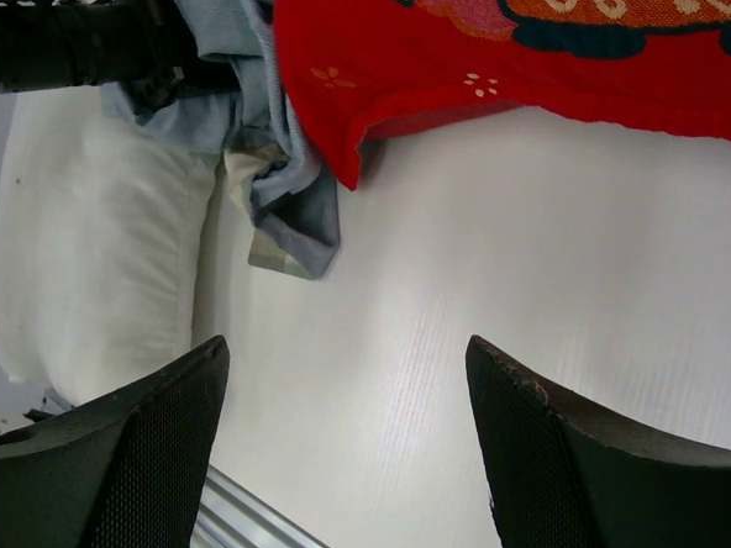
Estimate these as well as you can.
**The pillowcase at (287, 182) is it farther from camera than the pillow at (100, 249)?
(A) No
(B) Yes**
(A) No

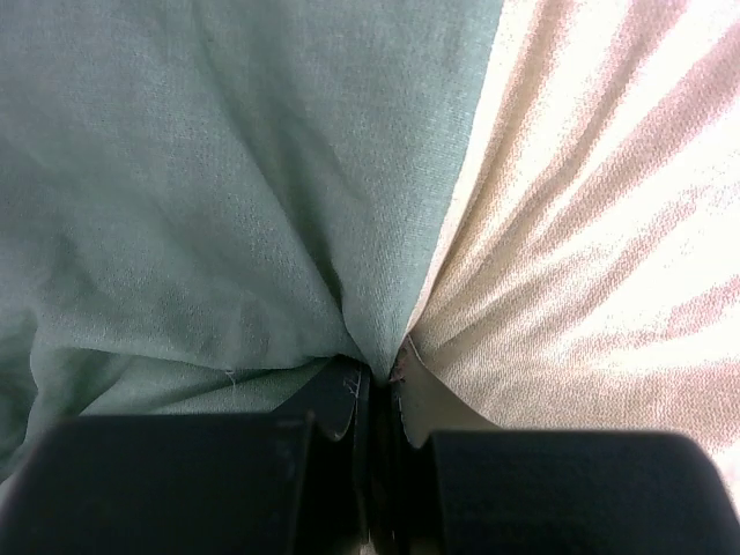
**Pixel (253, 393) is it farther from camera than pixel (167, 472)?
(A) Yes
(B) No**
(A) Yes

